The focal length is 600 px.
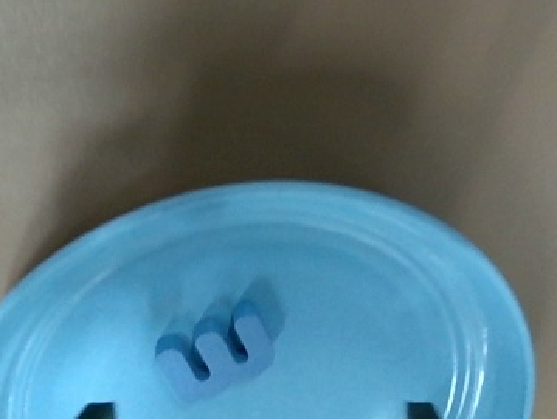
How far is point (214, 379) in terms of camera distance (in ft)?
0.675

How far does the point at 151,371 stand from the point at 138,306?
2.6 cm

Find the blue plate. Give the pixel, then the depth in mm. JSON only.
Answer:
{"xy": [421, 284], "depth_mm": 203}

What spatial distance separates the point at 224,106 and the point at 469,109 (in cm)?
8.0

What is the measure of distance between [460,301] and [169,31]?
0.415 feet

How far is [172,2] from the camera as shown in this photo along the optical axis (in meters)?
0.167

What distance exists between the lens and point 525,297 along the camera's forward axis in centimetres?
22.9

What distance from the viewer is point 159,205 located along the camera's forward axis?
0.160m

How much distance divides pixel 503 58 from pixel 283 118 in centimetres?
7.4

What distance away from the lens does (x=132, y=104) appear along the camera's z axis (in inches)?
6.89

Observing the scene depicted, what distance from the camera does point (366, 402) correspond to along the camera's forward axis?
0.738 feet

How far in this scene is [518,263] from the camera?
222mm

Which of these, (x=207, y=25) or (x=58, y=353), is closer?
(x=207, y=25)

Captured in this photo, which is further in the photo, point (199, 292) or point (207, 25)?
point (199, 292)

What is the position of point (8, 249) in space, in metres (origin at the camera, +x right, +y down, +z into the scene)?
(-0.082, 0.012, 0.184)

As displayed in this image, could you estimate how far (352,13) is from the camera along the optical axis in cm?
17.6

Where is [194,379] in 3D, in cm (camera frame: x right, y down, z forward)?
(-2.8, 5.7, 20.4)
